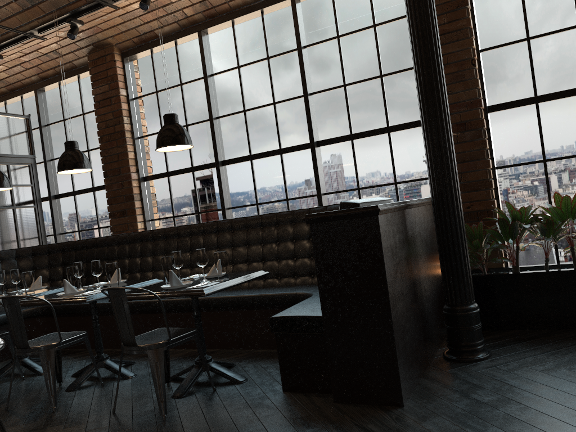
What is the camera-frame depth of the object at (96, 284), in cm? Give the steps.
Edge pixels: (84, 287), (108, 282)
True span across the view ≈ 22.5 cm
Span in the image = √((108 − 84)² + (287 − 282)²) = 25 px
Focal length ≈ 500 px
Distance from the camera = focal length × true span / span in the image = 500 × 22.5 / 25 = 450.0 cm
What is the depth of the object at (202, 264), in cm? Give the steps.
Edge pixels: (200, 248), (204, 282)
True span across the view ≈ 25.9 cm
Span in the image = √((204 − 200)² + (282 − 248)²) = 34 px
Distance from the camera = focal length × true span / span in the image = 500 × 25.9 / 34 = 380.9 cm
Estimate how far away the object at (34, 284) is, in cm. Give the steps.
Edge pixels: (25, 287), (46, 287)
True span across the view ≈ 21.4 cm
Span in the image = 46 − 25 = 21 px
Distance from the camera = focal length × true span / span in the image = 500 × 21.4 / 21 = 509.5 cm
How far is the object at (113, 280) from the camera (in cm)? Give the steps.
Edge pixels: (99, 284), (127, 284)
True span across the view ≈ 25.0 cm
Span in the image = 127 − 99 = 28 px
Distance from the camera = focal length × true span / span in the image = 500 × 25.0 / 28 = 446.4 cm
